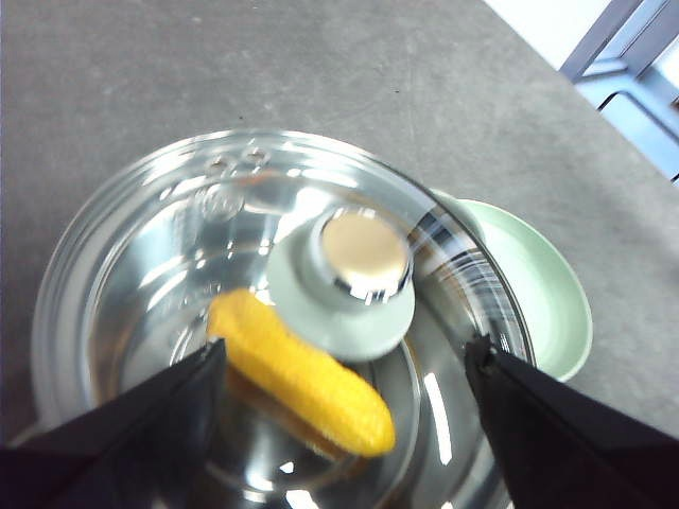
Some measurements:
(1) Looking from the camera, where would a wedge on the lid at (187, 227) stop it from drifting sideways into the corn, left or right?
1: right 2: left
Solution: 1
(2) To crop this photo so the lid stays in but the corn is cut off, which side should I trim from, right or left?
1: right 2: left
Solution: 1
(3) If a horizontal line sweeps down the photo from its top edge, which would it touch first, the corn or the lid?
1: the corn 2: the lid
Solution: 2
